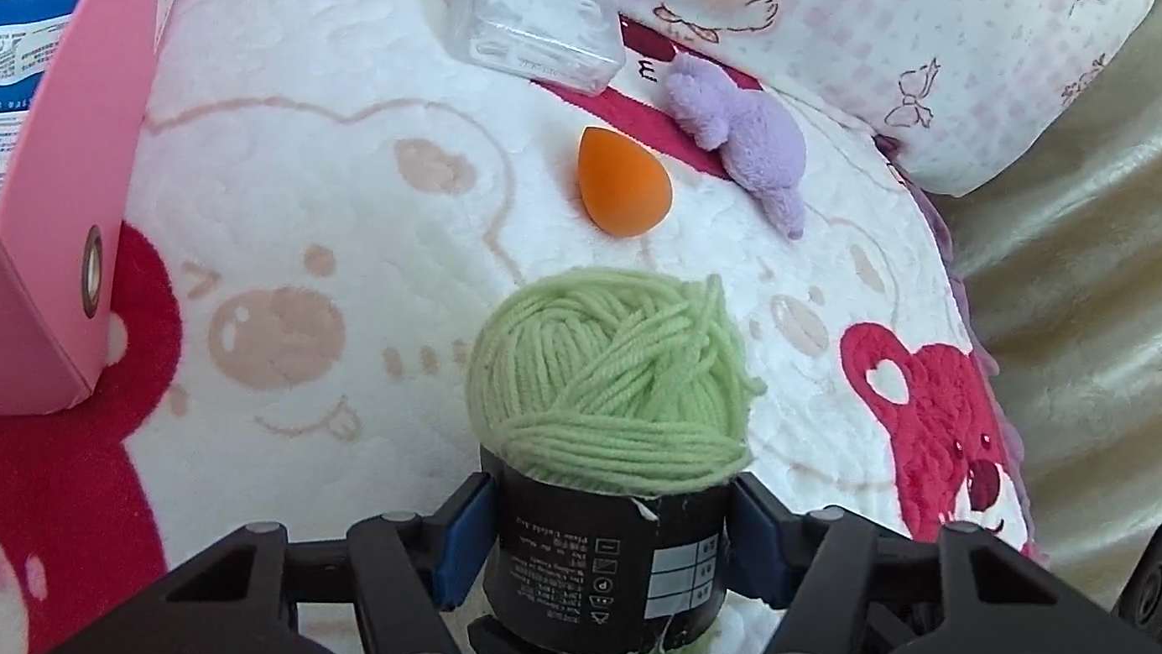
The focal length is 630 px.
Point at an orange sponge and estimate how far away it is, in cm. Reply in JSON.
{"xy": [623, 182], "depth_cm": 26.9}
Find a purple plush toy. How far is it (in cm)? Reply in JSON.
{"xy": [749, 140], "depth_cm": 33.7}
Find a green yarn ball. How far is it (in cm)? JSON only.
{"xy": [615, 375], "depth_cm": 12.3}
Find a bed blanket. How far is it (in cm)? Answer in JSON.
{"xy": [309, 178], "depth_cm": 21.8}
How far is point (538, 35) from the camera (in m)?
0.284
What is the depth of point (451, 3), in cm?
28.6
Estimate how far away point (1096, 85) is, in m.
0.555
